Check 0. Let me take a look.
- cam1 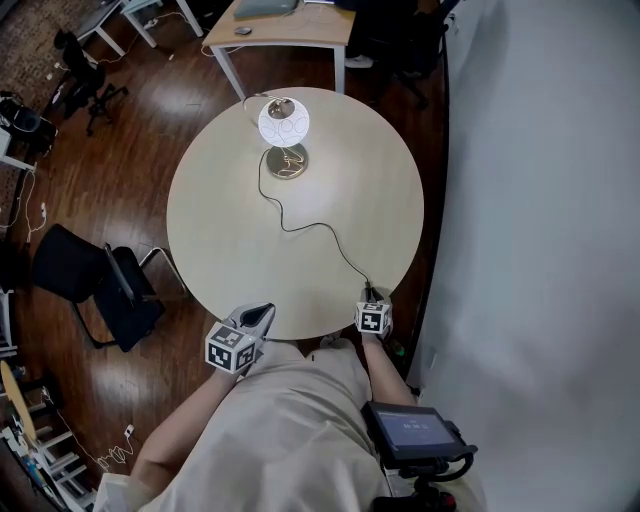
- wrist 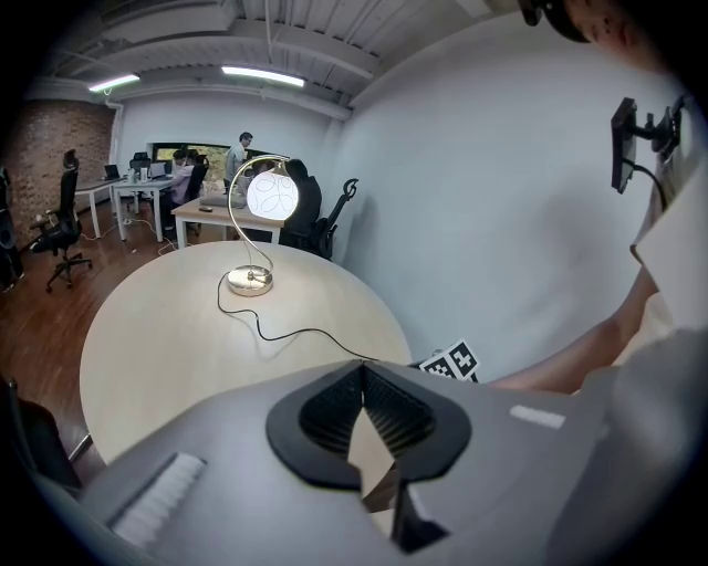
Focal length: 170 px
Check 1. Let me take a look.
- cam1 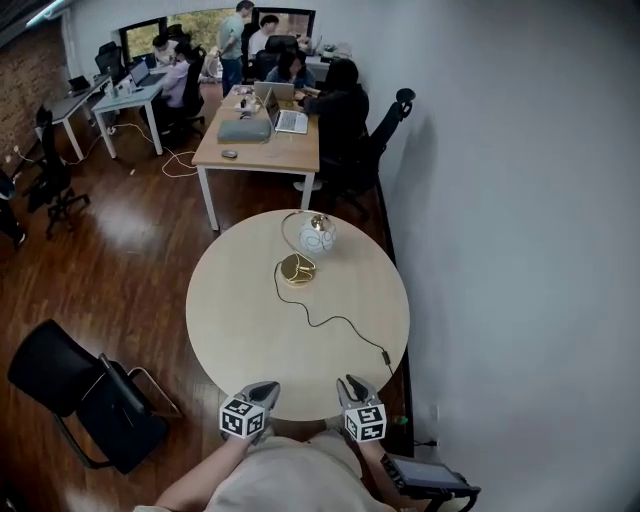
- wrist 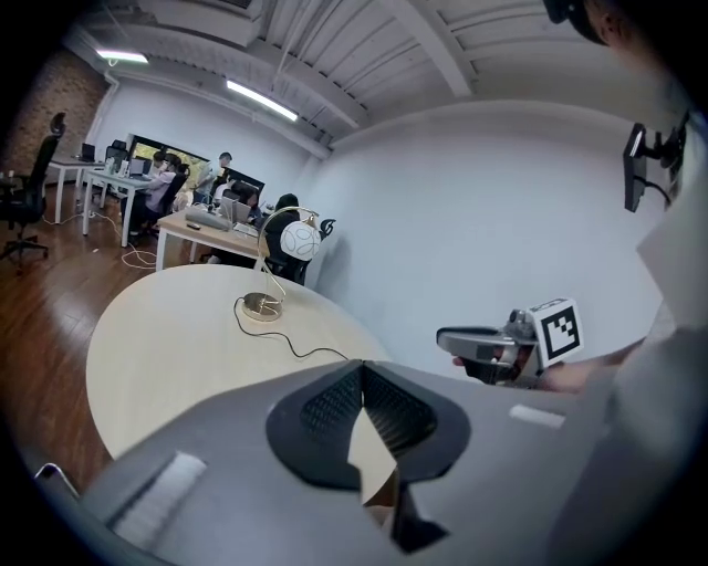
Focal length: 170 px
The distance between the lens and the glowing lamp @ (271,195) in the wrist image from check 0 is thirty-four centimetres.
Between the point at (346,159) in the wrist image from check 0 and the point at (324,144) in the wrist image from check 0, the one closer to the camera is the point at (346,159) in the wrist image from check 0.
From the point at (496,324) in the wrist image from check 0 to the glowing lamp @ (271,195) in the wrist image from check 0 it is eighty-six centimetres.
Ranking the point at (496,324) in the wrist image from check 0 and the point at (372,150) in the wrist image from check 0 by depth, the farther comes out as the point at (372,150) in the wrist image from check 0.
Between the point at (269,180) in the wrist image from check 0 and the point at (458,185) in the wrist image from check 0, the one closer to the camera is the point at (269,180) in the wrist image from check 0.
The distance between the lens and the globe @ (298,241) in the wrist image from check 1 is forty-eight centimetres.
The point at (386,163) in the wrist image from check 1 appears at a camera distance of one hundred fifty-four centimetres.
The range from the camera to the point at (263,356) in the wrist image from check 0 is thirty-four centimetres.
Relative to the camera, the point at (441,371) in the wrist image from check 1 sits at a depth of eighty centimetres.
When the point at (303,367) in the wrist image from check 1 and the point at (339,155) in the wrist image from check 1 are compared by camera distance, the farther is the point at (339,155) in the wrist image from check 1.
